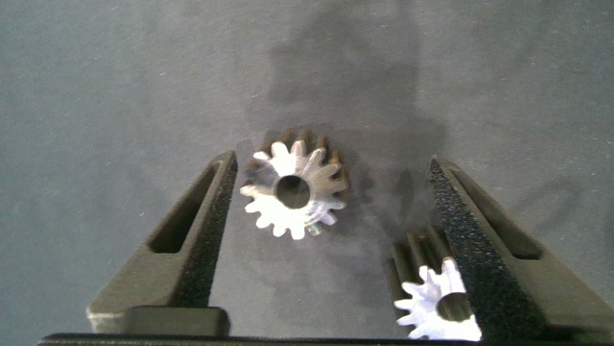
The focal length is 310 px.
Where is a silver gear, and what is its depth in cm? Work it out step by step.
Position in the image: (299, 163)
Opposite edges: (249, 172), (342, 208)
Size in the image = sqrt((342 - 249)^2 + (208 - 172)^2) = 100 px
Real size: about 3.8 cm
Distance = focal length * real size / size in the image = 310 * 3.8 / 100 = 11.8 cm
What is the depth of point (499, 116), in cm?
13.5
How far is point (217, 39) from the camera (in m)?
0.135
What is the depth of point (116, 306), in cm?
6.2
